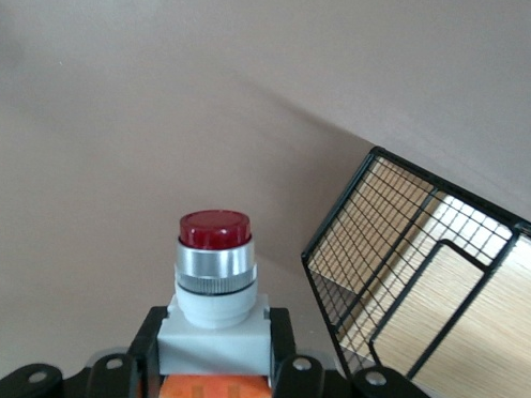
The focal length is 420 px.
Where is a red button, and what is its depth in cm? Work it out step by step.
Position in the image: (203, 229)
Edges: (180, 230), (249, 230)
Span in pixels = 249 - 180 = 69 px
Real span ~ 2.2 cm
Depth = focal length * real span / span in pixels = 420 * 2.2 / 69 = 13.4 cm
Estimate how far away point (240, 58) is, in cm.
43.5
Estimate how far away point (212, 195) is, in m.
0.475
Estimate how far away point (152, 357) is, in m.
0.131
